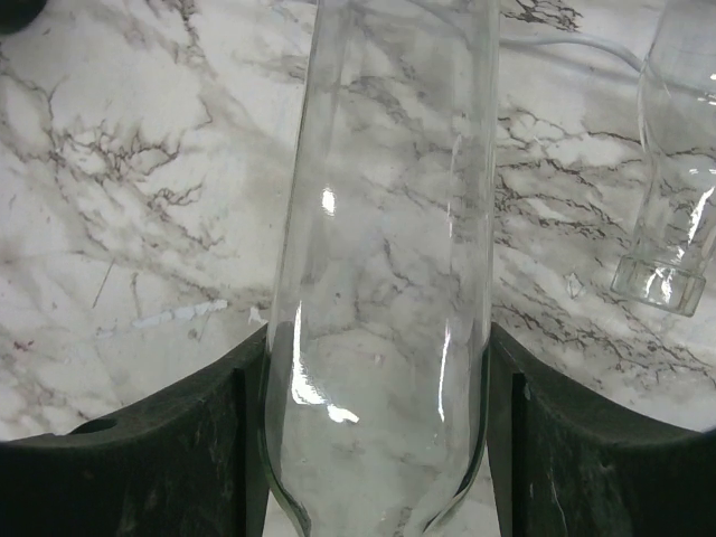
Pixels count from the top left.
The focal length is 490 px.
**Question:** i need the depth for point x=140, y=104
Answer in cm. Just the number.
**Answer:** 28.6

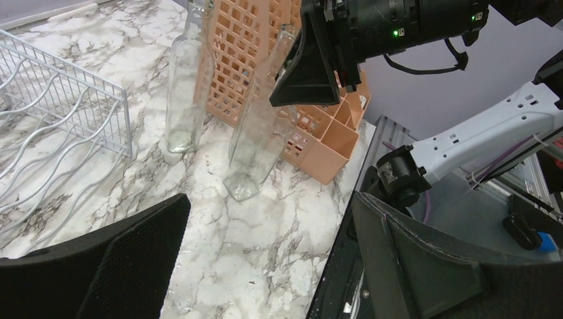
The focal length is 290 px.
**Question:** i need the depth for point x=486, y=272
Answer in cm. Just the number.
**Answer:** 5.5

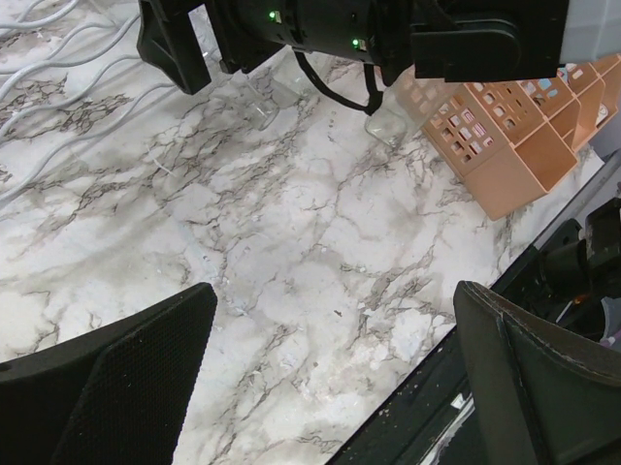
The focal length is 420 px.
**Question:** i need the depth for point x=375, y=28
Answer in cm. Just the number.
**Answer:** 22.3

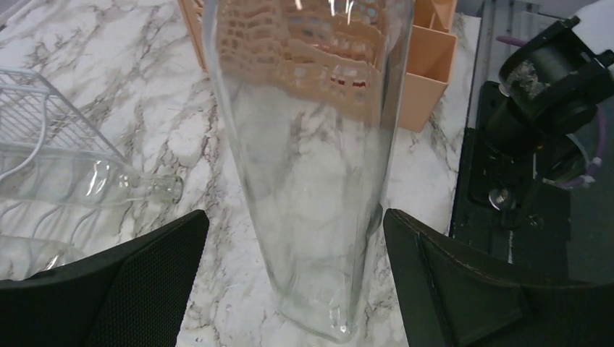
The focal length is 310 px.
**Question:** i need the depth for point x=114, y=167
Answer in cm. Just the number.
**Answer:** 37.1

